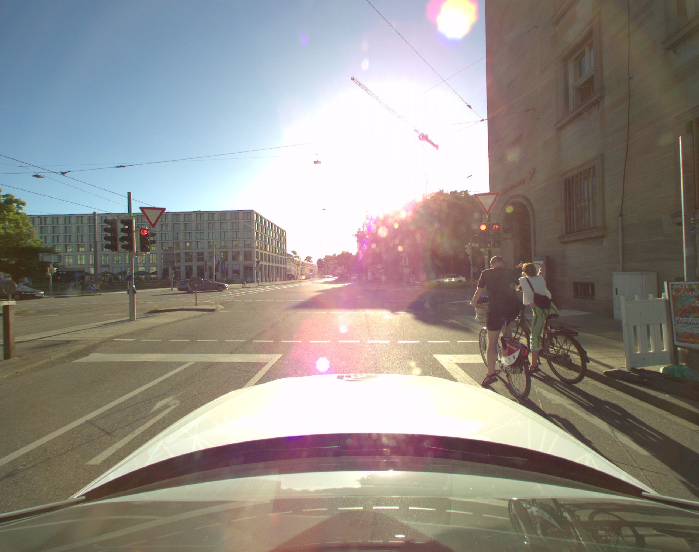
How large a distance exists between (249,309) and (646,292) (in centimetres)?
1242

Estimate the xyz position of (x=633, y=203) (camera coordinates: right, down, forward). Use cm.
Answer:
(746, -187, 701)

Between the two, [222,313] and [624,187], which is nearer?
[624,187]

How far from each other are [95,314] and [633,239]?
20.0 metres

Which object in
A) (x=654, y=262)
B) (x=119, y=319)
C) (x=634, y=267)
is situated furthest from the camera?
(x=119, y=319)

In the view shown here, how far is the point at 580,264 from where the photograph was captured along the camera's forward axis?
8727 mm

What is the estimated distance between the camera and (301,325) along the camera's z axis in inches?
331

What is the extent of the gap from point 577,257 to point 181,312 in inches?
593

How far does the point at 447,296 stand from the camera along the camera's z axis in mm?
18120

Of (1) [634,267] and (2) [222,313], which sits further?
(2) [222,313]

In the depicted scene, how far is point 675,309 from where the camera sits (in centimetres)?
357

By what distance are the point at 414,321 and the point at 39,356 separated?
8.89 m

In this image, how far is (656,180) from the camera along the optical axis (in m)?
6.46

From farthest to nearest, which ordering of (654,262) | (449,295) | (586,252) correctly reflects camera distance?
(449,295) > (586,252) > (654,262)

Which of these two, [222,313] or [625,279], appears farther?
[222,313]

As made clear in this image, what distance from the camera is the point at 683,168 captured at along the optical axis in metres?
3.56

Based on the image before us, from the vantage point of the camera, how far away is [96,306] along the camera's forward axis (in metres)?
15.7

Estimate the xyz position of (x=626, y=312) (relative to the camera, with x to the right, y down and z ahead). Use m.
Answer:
(3.82, 0.52, 3.67)

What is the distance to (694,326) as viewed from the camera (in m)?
3.45

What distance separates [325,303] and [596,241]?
11.7 m

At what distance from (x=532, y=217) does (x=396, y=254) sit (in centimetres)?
3301

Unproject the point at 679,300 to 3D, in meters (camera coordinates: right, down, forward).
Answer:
(4.43, 0.35, 3.56)

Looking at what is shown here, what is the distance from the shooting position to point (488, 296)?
372 centimetres
